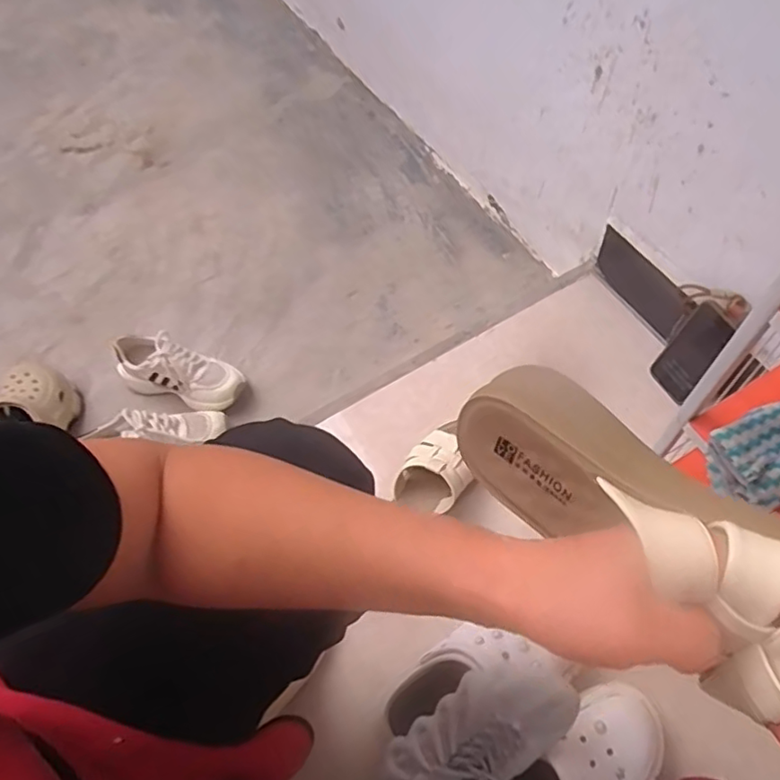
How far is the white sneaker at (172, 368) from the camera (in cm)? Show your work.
Edge pixels: (113, 346), (246, 386)
Real span across the view: about 25.7 cm
Apparent span = sqrt((246 - 113)^2 + (386 - 346)^2) = 139 px
Focal length: about 580 px
Distance from the camera = focal length * real span / apparent span = 580 * 25.7 / 139 = 107.2 cm
